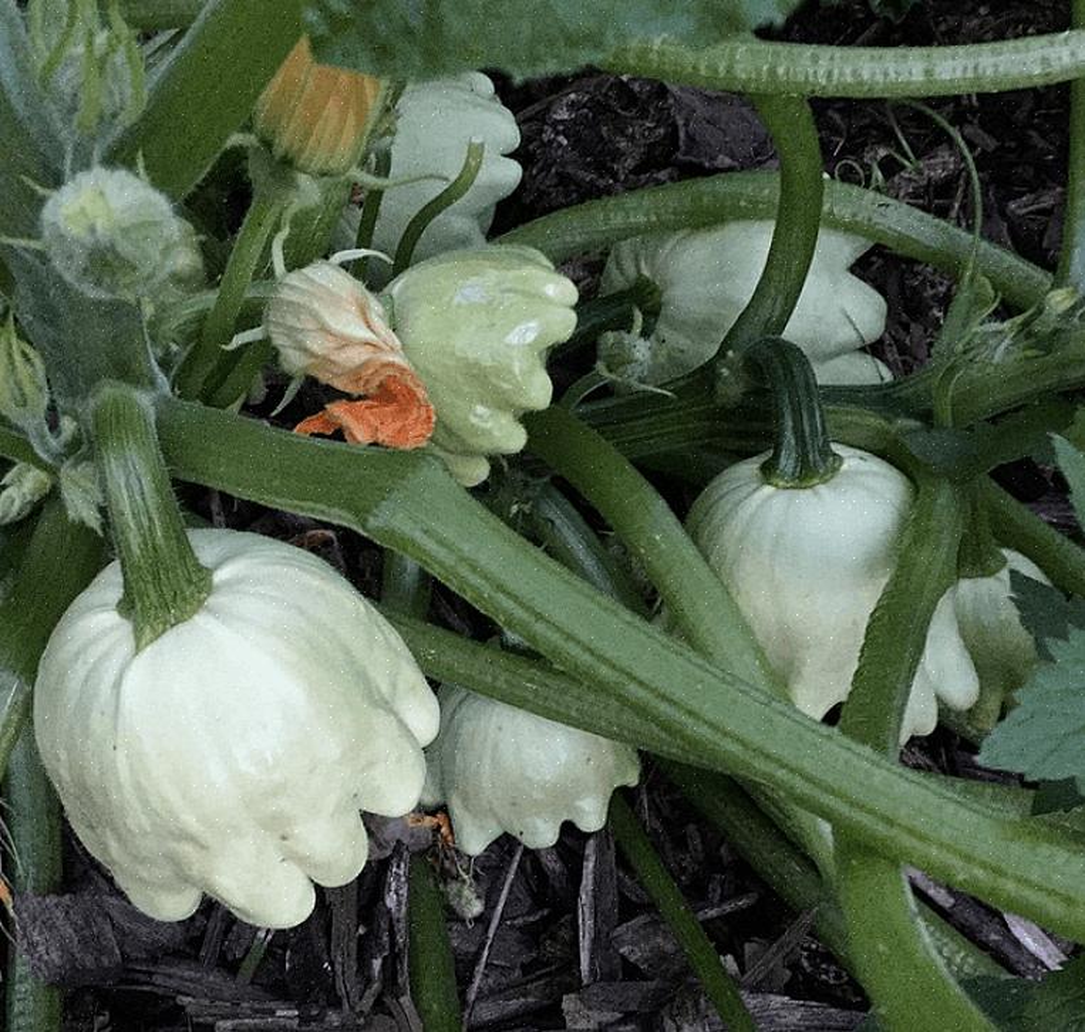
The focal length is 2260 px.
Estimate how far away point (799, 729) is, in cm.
64.9
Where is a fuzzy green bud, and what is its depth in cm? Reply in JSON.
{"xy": [117, 236], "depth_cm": 61.8}
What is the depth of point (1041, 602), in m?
0.698
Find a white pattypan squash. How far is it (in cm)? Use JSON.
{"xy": [233, 732], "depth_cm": 65.4}
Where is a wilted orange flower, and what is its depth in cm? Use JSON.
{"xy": [347, 357], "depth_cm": 68.3}
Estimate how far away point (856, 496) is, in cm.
80.2
